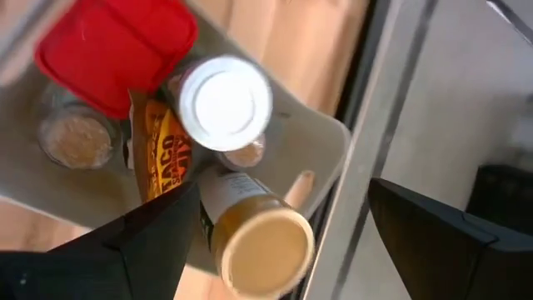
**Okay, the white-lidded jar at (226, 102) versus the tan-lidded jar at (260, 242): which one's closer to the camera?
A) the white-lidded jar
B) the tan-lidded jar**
A)

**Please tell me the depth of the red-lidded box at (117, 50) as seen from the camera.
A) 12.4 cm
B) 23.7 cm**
A)

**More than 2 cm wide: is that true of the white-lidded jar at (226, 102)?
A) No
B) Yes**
B)

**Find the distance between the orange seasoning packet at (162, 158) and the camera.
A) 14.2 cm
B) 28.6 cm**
A)

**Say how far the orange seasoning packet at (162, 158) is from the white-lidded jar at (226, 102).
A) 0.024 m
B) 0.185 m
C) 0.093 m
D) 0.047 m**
D)

